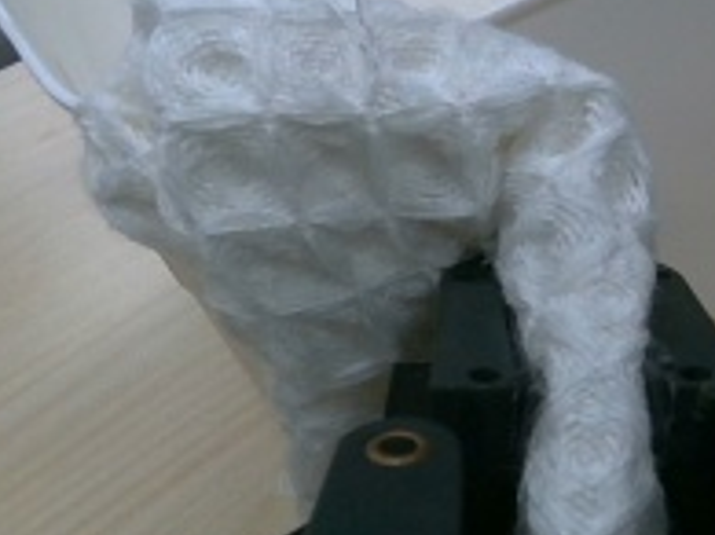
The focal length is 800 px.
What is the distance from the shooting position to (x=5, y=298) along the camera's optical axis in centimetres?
33.7

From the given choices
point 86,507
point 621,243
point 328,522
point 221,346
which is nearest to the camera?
point 328,522

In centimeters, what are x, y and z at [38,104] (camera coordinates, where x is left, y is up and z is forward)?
(15.9, 8.3, 43.5)

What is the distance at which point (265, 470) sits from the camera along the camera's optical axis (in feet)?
0.82

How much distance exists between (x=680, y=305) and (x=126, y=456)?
21.9 centimetres

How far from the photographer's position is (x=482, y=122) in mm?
89

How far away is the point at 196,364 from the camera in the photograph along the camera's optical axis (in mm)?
288

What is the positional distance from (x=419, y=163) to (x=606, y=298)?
0.085ft

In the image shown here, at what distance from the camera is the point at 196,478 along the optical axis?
0.26 m

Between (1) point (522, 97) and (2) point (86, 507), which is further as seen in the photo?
(2) point (86, 507)

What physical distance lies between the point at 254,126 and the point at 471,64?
25 mm

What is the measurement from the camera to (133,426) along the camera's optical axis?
27.7cm

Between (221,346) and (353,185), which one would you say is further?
(221,346)

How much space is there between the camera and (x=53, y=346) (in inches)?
12.29

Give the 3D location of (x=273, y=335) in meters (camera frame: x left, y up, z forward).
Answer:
(0.010, -0.008, 0.100)

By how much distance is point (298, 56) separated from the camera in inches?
3.55
